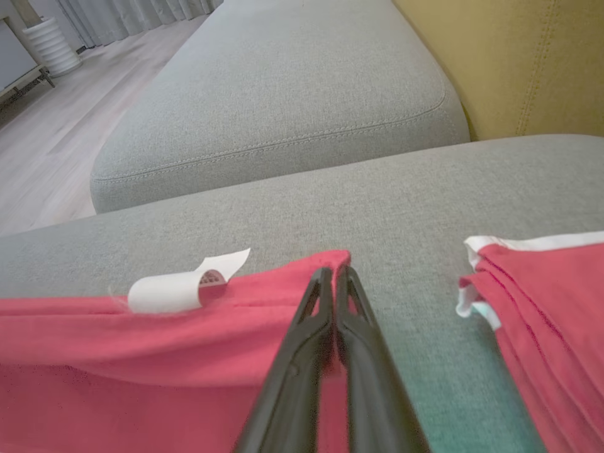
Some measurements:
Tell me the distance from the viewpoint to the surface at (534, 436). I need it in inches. around 4.0 inches
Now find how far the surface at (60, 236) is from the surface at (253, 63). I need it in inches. around 14.8 inches
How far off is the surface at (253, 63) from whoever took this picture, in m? around 0.520 meters
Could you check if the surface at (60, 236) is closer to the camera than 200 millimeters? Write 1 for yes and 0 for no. 0
